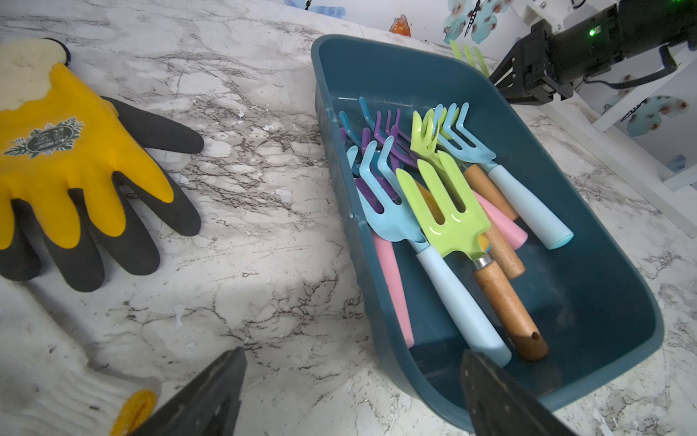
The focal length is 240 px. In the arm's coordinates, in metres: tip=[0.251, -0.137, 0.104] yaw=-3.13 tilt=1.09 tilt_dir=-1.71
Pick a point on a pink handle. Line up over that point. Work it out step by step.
Pink handle: pixel (383, 246)
Going straight down, the gripper lands at: (315, 378)
Offset right in the image ≈ 0.047 m
Offset up in the image ≈ 0.091 m
Image right, in the arm's axes = (cos(yaw), sin(yaw)) = (cos(-3.13), sin(-3.13)) = (-1.000, -0.012)
Image up, in the arm's axes = (-sin(yaw), cos(yaw)) = (0.012, -1.000)
Move = offset right · image right + offset up · image up = 0.047 · (-1.000, -0.012) + 0.091 · (0.012, -1.000) = (-0.046, -0.092) m
New position = tip + move = (0.251, -0.137) + (-0.046, -0.092) = (0.205, -0.229) m
Length of the move = √((-0.046)² + (-0.092)²) = 0.103 m
Lined up before moving (within 0.02 m)? 0.103 ≥ 0.02, so no
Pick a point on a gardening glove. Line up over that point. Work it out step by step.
Gardening glove: pixel (73, 137)
Going straight down, the gripper lands at: (315, 378)
Offset right in the image ≈ -0.197 m
Offset up in the image ≈ 0.140 m
Image right, in the arm's axes = (cos(yaw), sin(yaw)) = (cos(-3.13), sin(-3.13)) = (-1.000, -0.012)
Image up, in the arm's axes = (-sin(yaw), cos(yaw)) = (0.012, -1.000)
Move = offset right · image right + offset up · image up = -0.197 · (-1.000, -0.012) + 0.140 · (0.012, -1.000) = (0.199, -0.138) m
New position = tip + move = (0.251, -0.137) + (0.199, -0.138) = (0.450, -0.275) m
Length of the move = √(0.199² + (-0.138)²) = 0.242 m
Lined up before moving (within 0.02 m)? 0.242 ≥ 0.02, so no
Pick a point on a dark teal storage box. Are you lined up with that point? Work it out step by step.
Dark teal storage box: pixel (586, 297)
Going straight down, the gripper lands at: (315, 378)
Offset right in the image ≈ 0.255 m
Offset up in the image ≈ 0.066 m
Image right, in the arm's axes = (cos(yaw), sin(yaw)) = (cos(-3.13), sin(-3.13)) = (-1.000, -0.012)
Image up, in the arm's axes = (-sin(yaw), cos(yaw)) = (0.012, -1.000)
Move = offset right · image right + offset up · image up = 0.255 · (-1.000, -0.012) + 0.066 · (0.012, -1.000) = (-0.254, -0.069) m
New position = tip + move = (0.251, -0.137) + (-0.254, -0.069) = (-0.003, -0.206) m
Length of the move = √((-0.254)² + (-0.069)²) = 0.263 m
Lined up (within 0.02 m)? 0.263 ≥ 0.02, so no
